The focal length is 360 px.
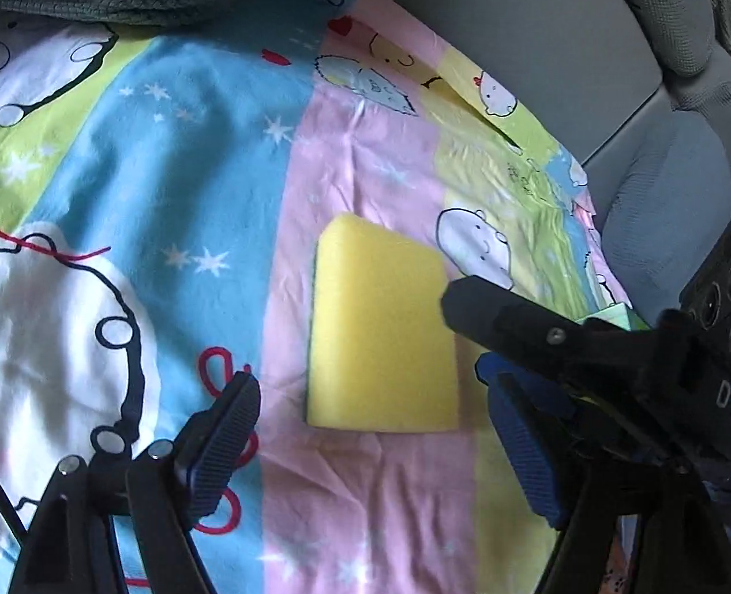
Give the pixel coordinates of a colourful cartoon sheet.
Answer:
[160, 186]

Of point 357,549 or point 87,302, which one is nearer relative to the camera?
point 87,302

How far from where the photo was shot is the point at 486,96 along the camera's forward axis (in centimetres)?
37.1

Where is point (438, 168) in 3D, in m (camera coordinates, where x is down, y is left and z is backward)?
(-0.104, -0.059, -0.270)

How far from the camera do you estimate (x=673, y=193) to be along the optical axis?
0.383 meters

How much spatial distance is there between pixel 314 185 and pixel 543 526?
0.888ft

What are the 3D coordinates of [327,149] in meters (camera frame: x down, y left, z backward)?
(-0.091, 0.024, -0.206)

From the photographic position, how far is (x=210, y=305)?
13.3cm

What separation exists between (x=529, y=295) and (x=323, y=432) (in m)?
0.210

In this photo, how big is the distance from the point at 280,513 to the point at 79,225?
0.447ft

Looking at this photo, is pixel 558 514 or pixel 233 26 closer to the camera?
pixel 558 514

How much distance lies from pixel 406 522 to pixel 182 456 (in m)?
0.114

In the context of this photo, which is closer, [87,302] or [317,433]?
[87,302]

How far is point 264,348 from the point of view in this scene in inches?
5.49

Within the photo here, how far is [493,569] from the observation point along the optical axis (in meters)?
0.153

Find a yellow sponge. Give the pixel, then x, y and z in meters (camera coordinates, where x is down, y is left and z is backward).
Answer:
(382,336), at (0.015, -0.006, -0.137)

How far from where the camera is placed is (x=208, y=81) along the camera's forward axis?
0.159 metres

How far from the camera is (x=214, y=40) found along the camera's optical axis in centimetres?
18.3

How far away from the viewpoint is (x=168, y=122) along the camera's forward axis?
0.137 m
